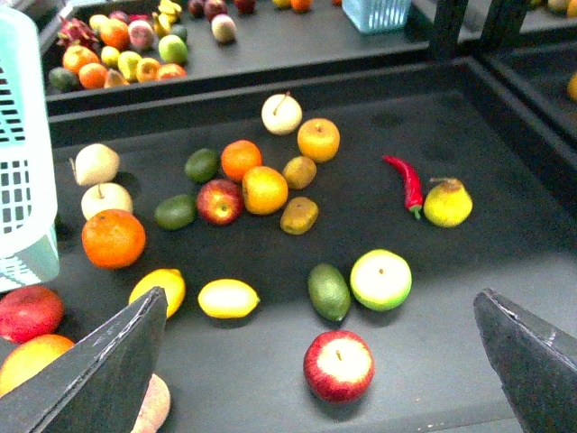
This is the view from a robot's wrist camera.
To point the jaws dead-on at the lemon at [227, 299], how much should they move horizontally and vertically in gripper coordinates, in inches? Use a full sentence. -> The alignment correction needed for the lemon at [227, 299] in the gripper's frame is 3.7 in to the left and 10.6 in down.
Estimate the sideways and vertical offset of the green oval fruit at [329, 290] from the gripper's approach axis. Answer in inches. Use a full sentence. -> To center the green oval fruit at [329, 290] on the tool axis, the gripper moves 1.8 in to the right and 10.2 in down.
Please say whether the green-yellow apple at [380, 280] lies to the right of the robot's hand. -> Yes.
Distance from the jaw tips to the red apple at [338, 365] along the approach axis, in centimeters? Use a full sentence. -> Measured along the approach axis, the fingertips are short of the red apple at [338, 365] by 19.0 cm.
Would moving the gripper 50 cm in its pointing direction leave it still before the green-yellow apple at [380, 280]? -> No.
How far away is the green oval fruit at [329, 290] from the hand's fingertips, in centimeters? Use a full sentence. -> From the end effector fingertips to the green oval fruit at [329, 290] it is 40.0 cm.
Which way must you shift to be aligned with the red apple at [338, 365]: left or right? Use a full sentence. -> Measured against the claw, the red apple at [338, 365] lies right.
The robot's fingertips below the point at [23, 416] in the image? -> No.
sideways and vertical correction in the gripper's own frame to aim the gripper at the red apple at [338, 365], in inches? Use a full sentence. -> Aligning the claw with the red apple at [338, 365] in the gripper's own frame takes 1.8 in to the right and 10.7 in down.
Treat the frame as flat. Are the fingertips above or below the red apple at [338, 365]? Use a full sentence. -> The fingertips appear above the red apple at [338, 365] in the frame.
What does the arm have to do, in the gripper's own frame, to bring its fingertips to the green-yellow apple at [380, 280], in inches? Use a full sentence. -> In the gripper's frame, the offset from the fingertips to the green-yellow apple at [380, 280] is 4.6 in to the right, 9.7 in down and 12.2 in forward.
